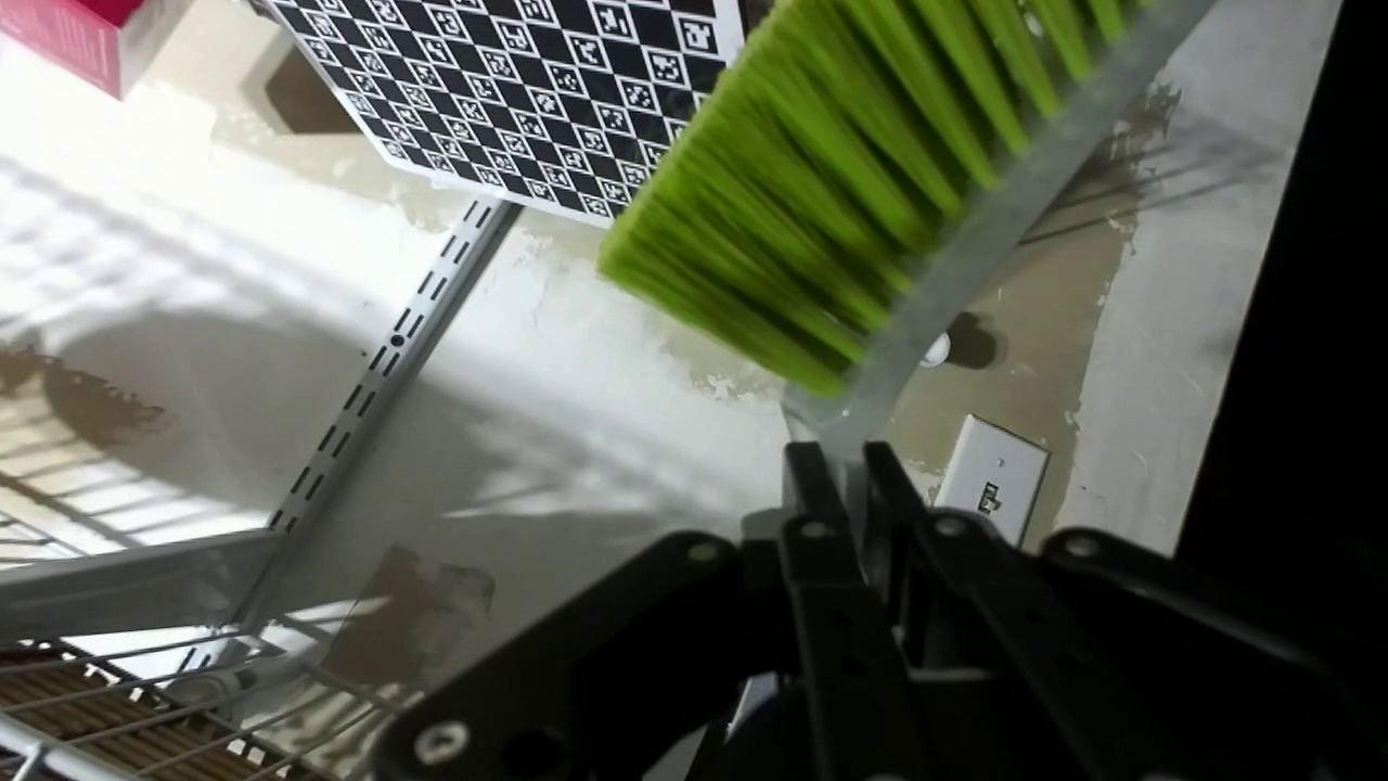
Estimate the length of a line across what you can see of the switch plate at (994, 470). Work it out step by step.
Physical size ~ 6.8 cm
Edge pixels: (949, 463), (1034, 496)
Size in pixels = sqrt((1034 - 949)**2 + (496 - 463)**2) = 91 px
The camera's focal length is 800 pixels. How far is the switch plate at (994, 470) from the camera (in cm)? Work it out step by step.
Depth = focal length * physical size / size in pixels = 800 * 6.8 / 91 = 59.8 cm
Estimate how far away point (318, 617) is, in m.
0.534
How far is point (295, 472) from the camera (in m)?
0.548
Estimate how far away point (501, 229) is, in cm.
61.5
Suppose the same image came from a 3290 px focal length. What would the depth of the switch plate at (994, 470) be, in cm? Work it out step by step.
Depth = focal length * physical size / size in pixels = 3290 * 6.8 / 91 = 245.8 cm
